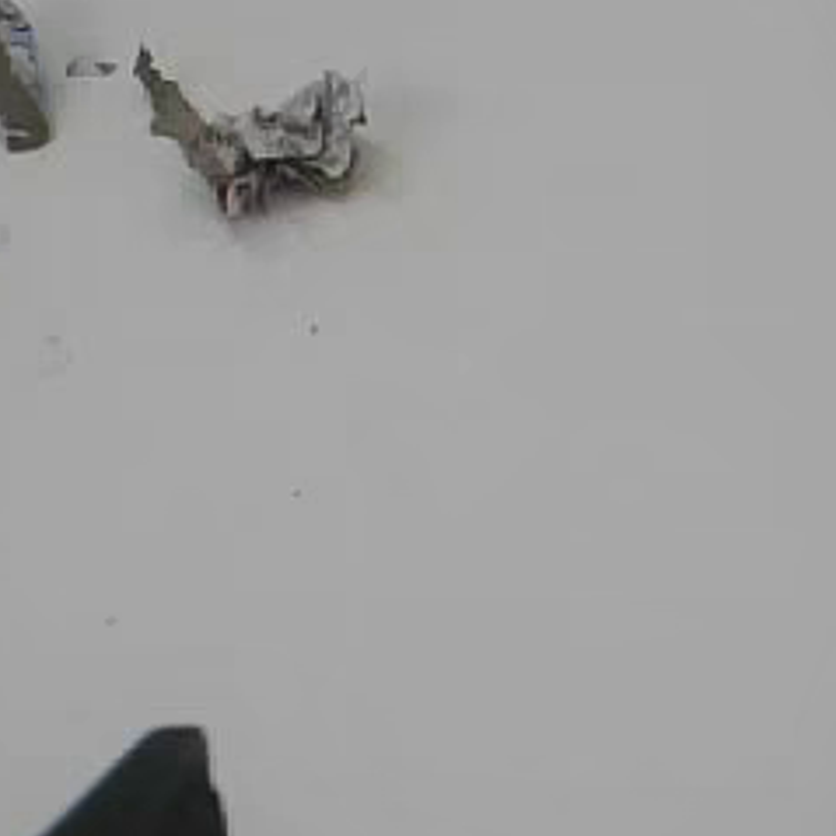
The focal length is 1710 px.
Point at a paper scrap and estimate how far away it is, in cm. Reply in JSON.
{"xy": [302, 145], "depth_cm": 46.1}
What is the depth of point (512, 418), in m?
0.423
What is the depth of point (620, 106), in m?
0.491
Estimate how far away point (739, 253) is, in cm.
45.7
